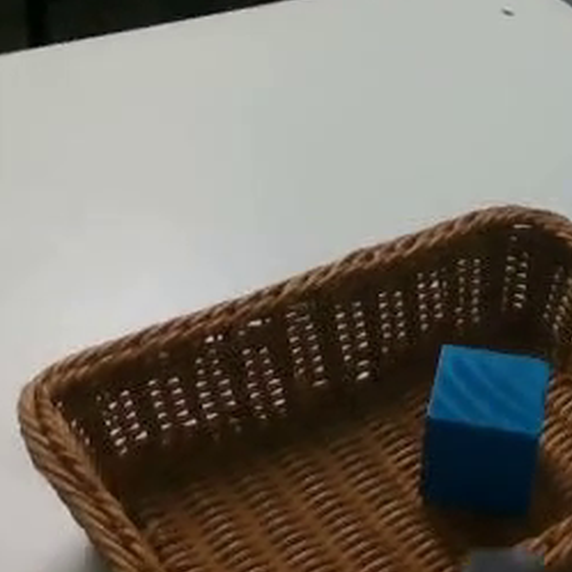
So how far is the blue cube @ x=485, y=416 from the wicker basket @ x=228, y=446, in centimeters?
Around 12.6 cm.

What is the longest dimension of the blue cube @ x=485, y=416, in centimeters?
It's about 7.0 cm long.

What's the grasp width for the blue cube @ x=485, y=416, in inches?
Around 1.9 in, I'd say.

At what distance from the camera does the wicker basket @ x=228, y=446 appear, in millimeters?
The depth is 639 mm.

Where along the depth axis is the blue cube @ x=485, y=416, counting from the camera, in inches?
23.3 in.

